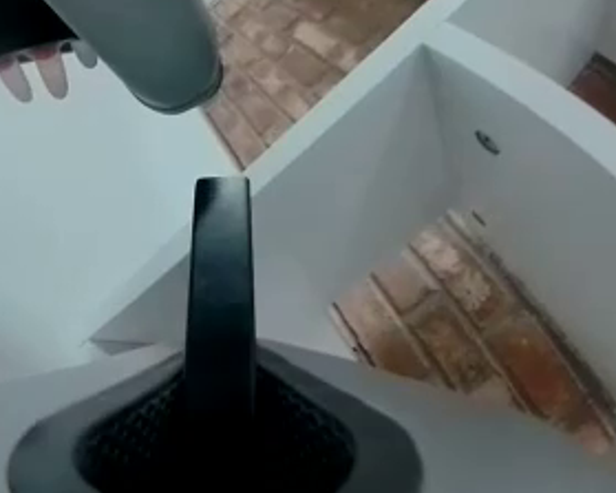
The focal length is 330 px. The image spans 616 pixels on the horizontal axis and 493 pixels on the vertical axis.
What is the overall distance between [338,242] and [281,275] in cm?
4.2

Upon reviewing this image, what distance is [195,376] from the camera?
85mm

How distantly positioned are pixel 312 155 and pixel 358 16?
1.750ft

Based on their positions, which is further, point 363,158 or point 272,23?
point 272,23

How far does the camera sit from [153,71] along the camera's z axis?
55mm

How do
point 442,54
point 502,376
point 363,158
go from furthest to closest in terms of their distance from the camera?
1. point 502,376
2. point 363,158
3. point 442,54

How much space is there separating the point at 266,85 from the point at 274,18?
0.603 ft

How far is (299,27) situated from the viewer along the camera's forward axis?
0.573 metres

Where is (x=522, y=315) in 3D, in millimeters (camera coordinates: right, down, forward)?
(233, 81, 356)

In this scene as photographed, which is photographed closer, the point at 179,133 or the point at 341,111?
the point at 341,111

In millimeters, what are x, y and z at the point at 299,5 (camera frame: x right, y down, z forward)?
(2, -497, 585)

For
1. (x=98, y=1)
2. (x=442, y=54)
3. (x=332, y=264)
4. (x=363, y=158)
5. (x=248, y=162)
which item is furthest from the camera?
(x=248, y=162)

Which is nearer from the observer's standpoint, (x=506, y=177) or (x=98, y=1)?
(x=98, y=1)

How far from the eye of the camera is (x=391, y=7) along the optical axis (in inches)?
19.32

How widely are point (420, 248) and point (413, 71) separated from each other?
305mm

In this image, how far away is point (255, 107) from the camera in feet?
1.893

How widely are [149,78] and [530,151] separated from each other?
0.138 m

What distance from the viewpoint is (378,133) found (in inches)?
6.09

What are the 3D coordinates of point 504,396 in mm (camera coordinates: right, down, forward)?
(211, 165, 346)

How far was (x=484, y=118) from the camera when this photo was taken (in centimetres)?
13.2

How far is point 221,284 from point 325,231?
112 millimetres

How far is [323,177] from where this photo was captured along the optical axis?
0.523ft

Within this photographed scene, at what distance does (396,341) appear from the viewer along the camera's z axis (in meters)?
0.403
